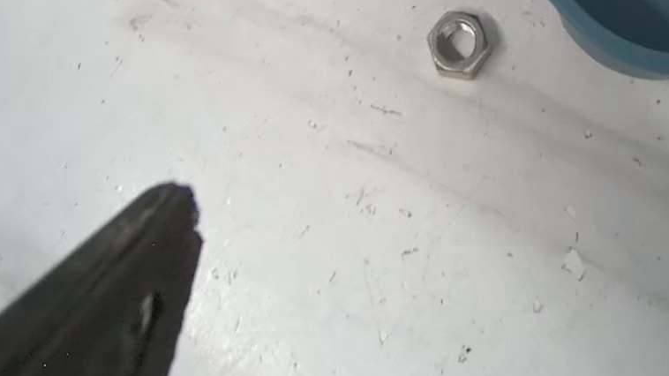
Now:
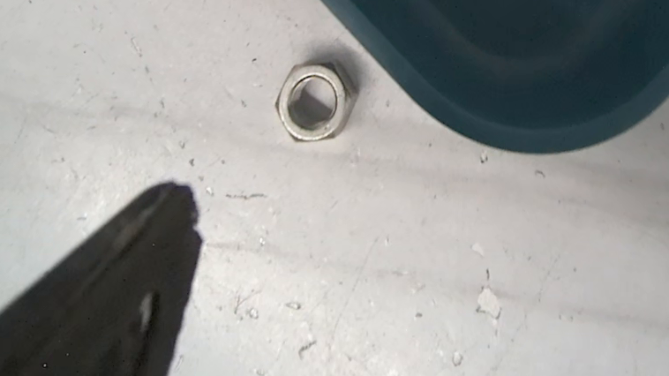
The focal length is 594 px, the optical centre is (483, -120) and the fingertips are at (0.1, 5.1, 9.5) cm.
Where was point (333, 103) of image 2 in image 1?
[472, 53]
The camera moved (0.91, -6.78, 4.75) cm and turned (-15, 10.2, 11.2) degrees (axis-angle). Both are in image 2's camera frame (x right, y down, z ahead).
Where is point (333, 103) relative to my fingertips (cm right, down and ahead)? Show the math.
In image 1: (472, 53)
Lens distortion: small
With the camera's turn undone = (472, 53) rotated by (15, -10.2, -11.2) degrees = (386, -96)
Shift in y = -96 - 103 = -199 px
Pixels from centre = -96 - (-120) = 24 px
Depth = (focal length * move down - pixels from centre * move ahead) / shift = (594 * (-6.78) - 24 * 4.75) / (-199) = (-4027.32 - 114) / (-199) = -4141.32 / (-199) = 20.8 cm
Right of the camera: about -5.2 cm
Down from the camera: about 7.3 cm
Offset = (right, down, depth) - fingertips = (-5.2, 7.3, 20.8) - (0.1, 5.1, 9.5) = (-5.3, 2.2, 11.3) cm
Between the fingers? no
